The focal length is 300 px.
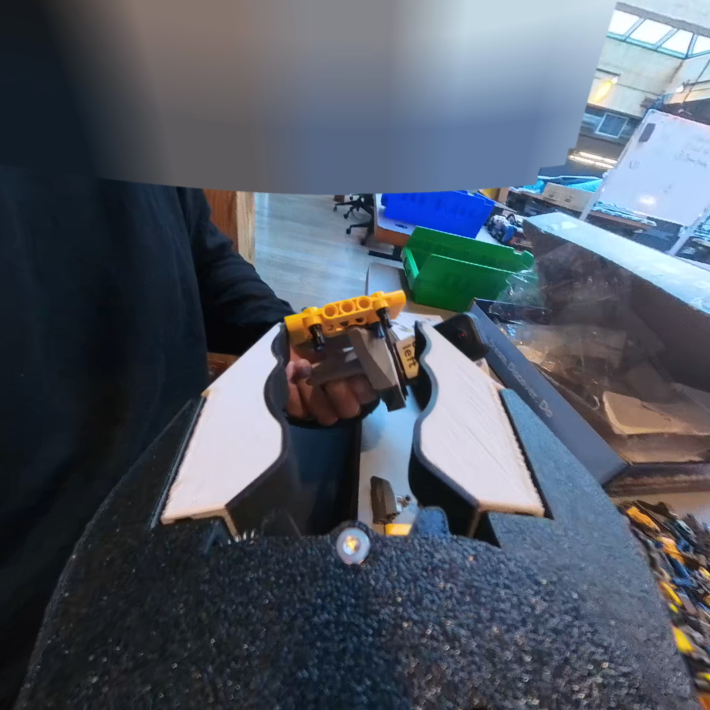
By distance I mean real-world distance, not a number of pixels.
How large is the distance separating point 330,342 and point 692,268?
0.351 metres

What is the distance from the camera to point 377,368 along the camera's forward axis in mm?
169

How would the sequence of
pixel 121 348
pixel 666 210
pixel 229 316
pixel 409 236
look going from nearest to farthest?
pixel 121 348 → pixel 229 316 → pixel 409 236 → pixel 666 210

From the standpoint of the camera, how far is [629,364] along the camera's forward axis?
1.271 feet

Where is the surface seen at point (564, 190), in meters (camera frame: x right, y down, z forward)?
(1.990, -1.567, 2.834)

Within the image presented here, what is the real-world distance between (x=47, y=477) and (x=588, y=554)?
8.84 inches

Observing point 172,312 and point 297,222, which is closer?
point 172,312

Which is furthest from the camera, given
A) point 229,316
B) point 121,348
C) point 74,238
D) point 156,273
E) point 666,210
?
point 666,210

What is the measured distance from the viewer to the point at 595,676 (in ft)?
0.127

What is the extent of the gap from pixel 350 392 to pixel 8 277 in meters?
0.194

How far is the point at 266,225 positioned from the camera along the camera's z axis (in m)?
3.144

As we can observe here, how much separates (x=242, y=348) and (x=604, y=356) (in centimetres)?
47.9

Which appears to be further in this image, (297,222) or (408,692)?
(297,222)

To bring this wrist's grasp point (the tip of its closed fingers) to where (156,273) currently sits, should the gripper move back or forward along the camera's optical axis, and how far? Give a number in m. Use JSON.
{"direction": "forward", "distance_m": 0.067}

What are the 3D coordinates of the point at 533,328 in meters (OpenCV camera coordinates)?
(0.279, -0.042, 0.465)

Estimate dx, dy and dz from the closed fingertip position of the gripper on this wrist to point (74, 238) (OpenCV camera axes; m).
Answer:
(-0.159, -0.052, 0.017)

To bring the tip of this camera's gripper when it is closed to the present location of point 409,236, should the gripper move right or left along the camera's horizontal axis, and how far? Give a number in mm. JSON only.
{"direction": "right", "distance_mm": 131}

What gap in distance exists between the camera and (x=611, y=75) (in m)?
4.897

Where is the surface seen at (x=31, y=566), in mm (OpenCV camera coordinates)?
(-156, 102, 144)

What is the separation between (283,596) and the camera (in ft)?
0.149

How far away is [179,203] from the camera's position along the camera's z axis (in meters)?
0.279

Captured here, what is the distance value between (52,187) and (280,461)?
0.672 ft

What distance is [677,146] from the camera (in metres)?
2.206

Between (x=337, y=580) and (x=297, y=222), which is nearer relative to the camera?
(x=337, y=580)

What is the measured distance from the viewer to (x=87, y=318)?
6.92 inches

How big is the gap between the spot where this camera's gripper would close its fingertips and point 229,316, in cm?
27.2
